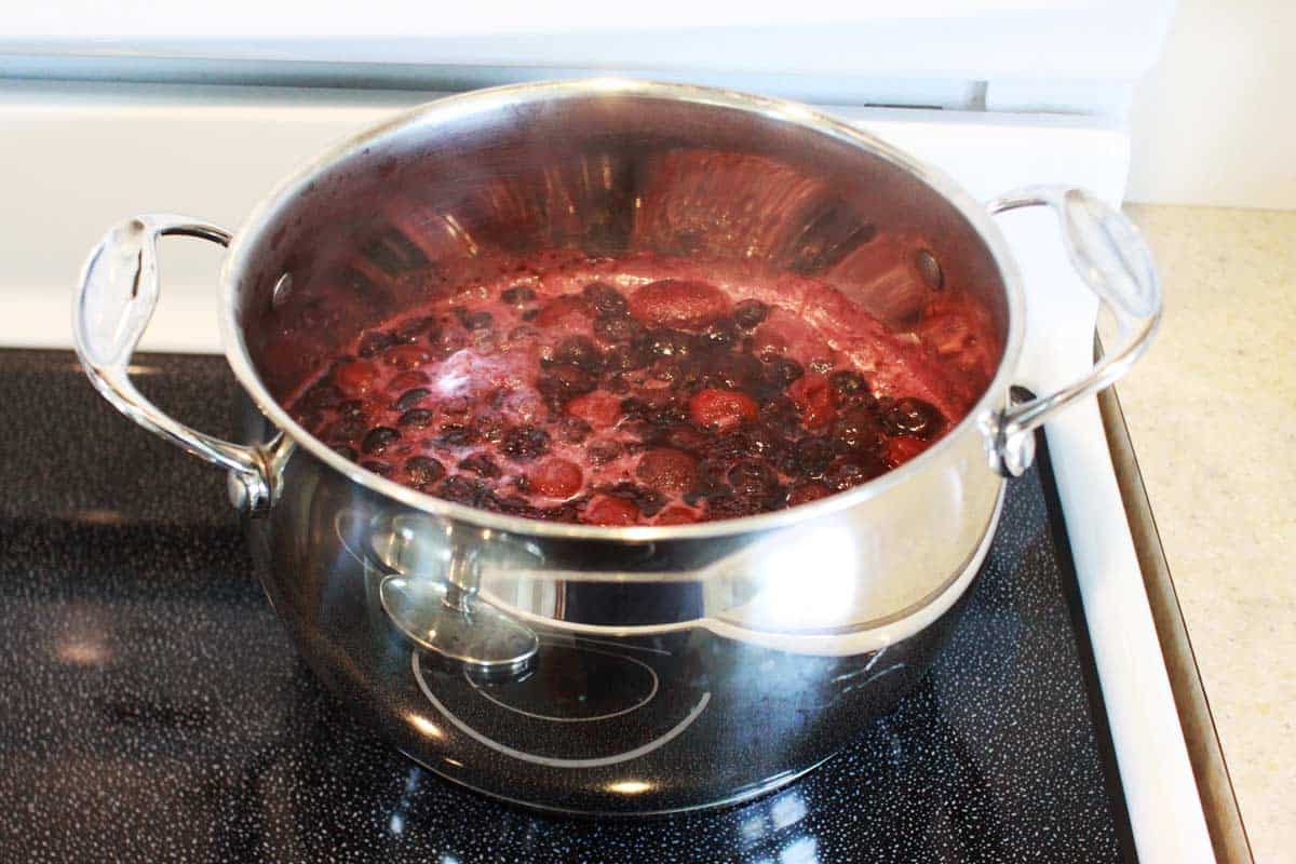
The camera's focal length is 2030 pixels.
<question>Tell me the distance from the viewpoint to the pot handle near column 122, row 331. Give it in cm. Number only.</question>
<answer>60.9</answer>
<question>Compared with pixel column 1234, row 1, is pixel column 946, row 513 closer to the camera? Reply YES or NO.</question>
<answer>YES</answer>
<question>What's the z-distance of pixel column 221, row 539 from the camera (cm)? Number only.</question>
<answer>78.1</answer>
<question>What's the distance to pixel column 676, row 132 from the camera position (cm)? Number only.</question>
<answer>73.4</answer>
<question>Measure how far pixel column 221, row 539 and the pot handle near column 122, row 331 are from each other. Give it in cm. Number only.</question>
<answer>18.6</answer>
